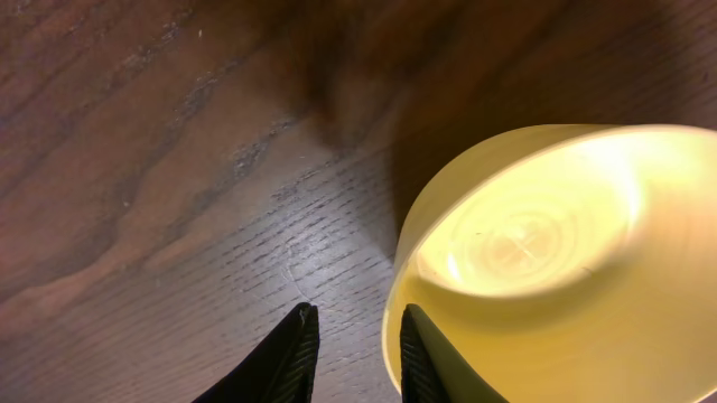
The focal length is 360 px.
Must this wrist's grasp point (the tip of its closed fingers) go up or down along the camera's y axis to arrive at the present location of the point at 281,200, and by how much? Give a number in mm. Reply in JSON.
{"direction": "up", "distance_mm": 34}

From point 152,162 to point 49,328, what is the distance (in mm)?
101

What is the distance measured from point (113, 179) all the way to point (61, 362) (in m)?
0.106

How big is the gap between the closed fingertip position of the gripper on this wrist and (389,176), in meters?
0.060

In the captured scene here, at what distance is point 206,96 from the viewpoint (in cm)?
12.0

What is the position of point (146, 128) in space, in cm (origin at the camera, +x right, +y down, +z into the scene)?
(-7.2, -2.5, 12.4)

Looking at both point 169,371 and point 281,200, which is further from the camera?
point 169,371

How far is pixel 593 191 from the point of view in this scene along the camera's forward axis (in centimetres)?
13.3

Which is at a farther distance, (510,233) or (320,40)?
(510,233)

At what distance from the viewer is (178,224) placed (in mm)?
140

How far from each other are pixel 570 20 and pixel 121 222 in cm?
17.3

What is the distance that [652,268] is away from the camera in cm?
13.5

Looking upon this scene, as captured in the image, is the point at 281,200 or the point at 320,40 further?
the point at 281,200

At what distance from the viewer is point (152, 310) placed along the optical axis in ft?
0.520

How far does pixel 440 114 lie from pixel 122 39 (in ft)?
0.344

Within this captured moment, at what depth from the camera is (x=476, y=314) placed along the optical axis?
15.0 cm

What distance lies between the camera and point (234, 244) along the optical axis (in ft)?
0.476

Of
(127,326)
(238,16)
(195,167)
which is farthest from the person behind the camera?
(127,326)

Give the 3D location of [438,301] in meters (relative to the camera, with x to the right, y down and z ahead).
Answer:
(0.034, 0.041, 0.146)

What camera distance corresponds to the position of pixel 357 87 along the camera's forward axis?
0.394ft

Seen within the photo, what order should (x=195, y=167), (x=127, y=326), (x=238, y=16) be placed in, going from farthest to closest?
(x=127, y=326) → (x=195, y=167) → (x=238, y=16)

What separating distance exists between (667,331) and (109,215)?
20.9 cm

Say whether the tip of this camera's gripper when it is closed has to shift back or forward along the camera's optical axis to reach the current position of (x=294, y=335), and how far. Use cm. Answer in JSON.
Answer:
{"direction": "back", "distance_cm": 1.8}

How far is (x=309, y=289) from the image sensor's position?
0.155 metres

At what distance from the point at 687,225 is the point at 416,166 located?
0.095 meters

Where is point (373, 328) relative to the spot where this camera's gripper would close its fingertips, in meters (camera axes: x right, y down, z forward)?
(0.009, 0.024, 0.072)

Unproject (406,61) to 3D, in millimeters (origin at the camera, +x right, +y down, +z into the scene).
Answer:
(16, -45, 117)
